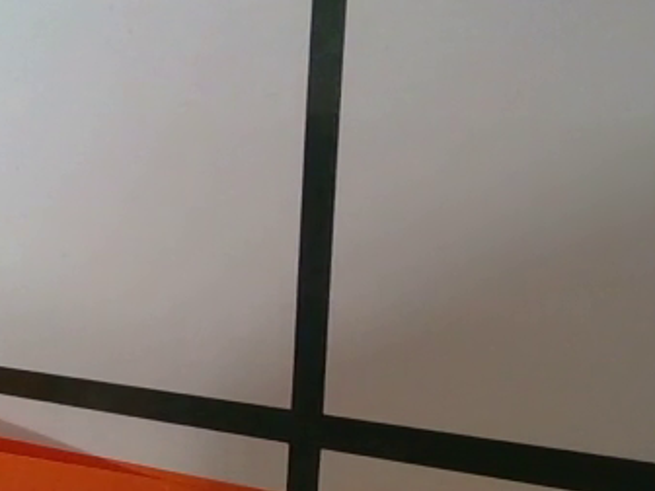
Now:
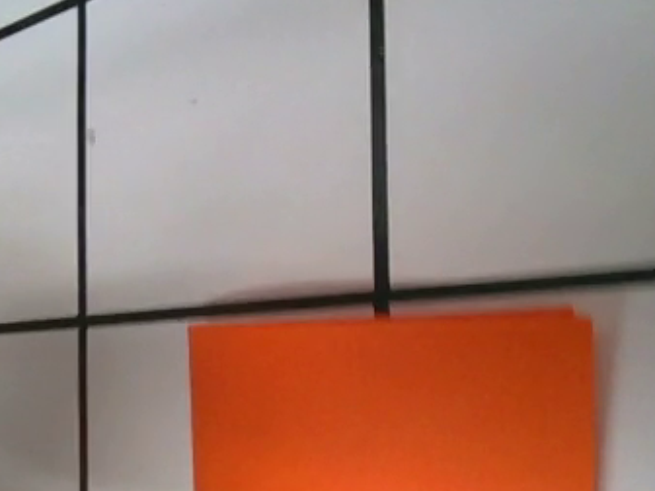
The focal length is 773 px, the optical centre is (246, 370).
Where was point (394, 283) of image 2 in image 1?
[334, 409]
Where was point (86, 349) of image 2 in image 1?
out of view
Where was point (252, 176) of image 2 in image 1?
[65, 135]
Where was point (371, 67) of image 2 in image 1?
out of view
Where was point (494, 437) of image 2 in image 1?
out of view
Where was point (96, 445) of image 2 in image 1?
out of view
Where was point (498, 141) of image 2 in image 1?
[593, 152]
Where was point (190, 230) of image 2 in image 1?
out of view
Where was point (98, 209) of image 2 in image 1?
out of view
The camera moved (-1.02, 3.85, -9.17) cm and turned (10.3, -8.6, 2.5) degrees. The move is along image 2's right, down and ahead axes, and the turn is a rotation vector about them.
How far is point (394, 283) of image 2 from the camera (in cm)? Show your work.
In image 1: (334, 409)
Lens distortion: small
Without the rotation = (334, 409) rotated by (-10.3, 8.6, -2.5) degrees = (464, 548)
Disparity in y = 548 - 283 = 265 px
Pixels from centre = 548 - 370 = 178 px
Depth = (focal length * move down - pixels from centre * move ahead) / disparity = (773 * 3.85 - 178 * (-9.17)) / 265 = (2976.05 - (-1632.26)) / 265 = 4608.31 / 265 = 17.4 cm
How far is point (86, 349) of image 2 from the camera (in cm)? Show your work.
In image 1: out of view, so can't triangulate
Depth by eye ~ 23.3 cm
